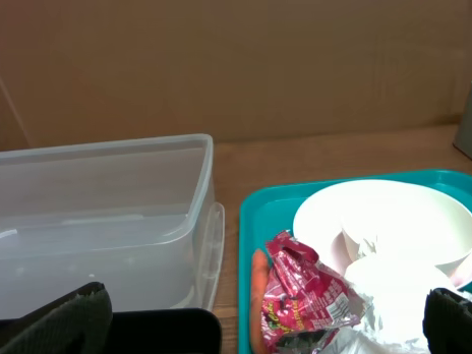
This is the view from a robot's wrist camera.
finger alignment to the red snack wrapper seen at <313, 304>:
3.5 cm to the right / 11.9 cm down
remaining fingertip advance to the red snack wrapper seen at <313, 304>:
11.3 cm
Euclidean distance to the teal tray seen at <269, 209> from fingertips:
32.2 cm
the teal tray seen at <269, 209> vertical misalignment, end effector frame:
13.9 cm down
